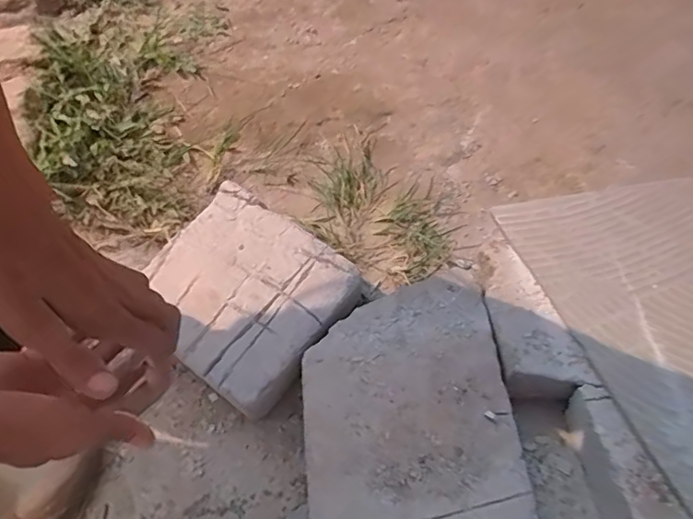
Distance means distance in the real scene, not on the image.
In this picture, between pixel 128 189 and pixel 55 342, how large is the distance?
16.28 inches

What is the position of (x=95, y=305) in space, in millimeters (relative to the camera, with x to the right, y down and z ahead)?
(-168, 30, 360)

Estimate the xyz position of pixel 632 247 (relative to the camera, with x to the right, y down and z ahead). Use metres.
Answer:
(0.298, -0.013, 0.563)

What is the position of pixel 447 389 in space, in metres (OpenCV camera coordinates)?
(0.098, 0.126, 0.522)

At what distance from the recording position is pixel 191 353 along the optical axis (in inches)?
22.10

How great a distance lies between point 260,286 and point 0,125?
306mm

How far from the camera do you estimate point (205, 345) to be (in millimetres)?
562

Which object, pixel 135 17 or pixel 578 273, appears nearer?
pixel 578 273

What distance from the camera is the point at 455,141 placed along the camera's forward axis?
723mm

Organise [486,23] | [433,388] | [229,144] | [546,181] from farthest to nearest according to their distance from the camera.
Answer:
[486,23], [229,144], [546,181], [433,388]

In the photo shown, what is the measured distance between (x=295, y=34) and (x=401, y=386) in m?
0.630

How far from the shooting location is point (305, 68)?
839 millimetres

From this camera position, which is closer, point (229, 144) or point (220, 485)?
point (220, 485)

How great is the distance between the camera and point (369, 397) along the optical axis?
524mm

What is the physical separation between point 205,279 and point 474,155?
39.0 centimetres

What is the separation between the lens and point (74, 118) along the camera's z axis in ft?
2.439

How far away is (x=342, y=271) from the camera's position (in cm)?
60.1

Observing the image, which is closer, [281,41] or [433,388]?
[433,388]

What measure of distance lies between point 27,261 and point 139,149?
0.449 meters

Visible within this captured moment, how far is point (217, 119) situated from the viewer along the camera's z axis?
2.607ft

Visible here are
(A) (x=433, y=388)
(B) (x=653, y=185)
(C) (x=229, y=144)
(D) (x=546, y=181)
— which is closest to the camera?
(A) (x=433, y=388)

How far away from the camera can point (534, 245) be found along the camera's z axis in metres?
0.568

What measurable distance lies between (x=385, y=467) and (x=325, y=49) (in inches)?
25.06
